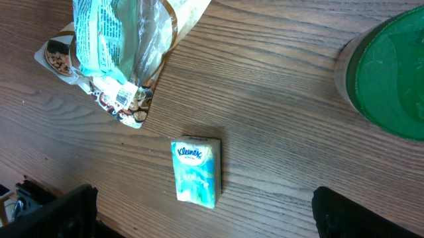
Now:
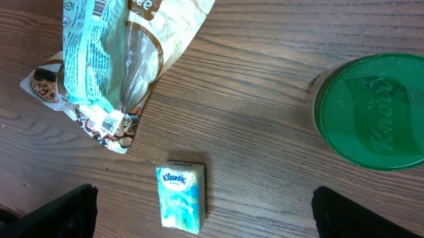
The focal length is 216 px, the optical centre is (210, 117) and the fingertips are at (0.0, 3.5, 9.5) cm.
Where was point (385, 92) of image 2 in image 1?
out of view
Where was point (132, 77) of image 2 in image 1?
[145, 48]
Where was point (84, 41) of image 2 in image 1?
[94, 8]
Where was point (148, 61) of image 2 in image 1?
[162, 30]
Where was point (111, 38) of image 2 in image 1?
[122, 4]
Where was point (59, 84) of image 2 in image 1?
[72, 56]
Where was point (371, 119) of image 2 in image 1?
[419, 82]
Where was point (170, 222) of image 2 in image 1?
[185, 196]
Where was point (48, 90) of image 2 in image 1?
[62, 64]
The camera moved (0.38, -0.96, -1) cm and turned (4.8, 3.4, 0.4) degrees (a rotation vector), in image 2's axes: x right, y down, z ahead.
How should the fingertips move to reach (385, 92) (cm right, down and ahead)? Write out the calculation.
Same point in image 1: out of view, so can't triangulate
Depth by eye: about 11.4 cm
Right of the camera: about 9.4 cm
Down from the camera: about -1.4 cm
From the fingertips = (right, down, depth) - fingertips = (9.4, -1.4, 11.4) - (0.0, 3.5, 9.5) = (9.4, -4.9, 1.9) cm
Would the fingertips close on that exact spot? no
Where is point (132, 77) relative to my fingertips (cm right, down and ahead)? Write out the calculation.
Same point in image 1: (145, 48)
Lens distortion: small, but there's too little parallax to triangulate reliably
Depth by eye: about 23.6 cm
Right of the camera = (x - centre x) * depth / focal length = (132 - 210) * 23.6 / 216 = -8.5 cm
Down from the camera = (y - centre y) * depth / focal length = (77 - 117) * 23.6 / 216 = -4.4 cm
From the fingertips = (right, down, depth) - fingertips = (-8.5, -4.4, 23.6) - (0.0, 3.5, 9.5) = (-8.5, -7.9, 14.1) cm
Would the fingertips close on that exact spot? no
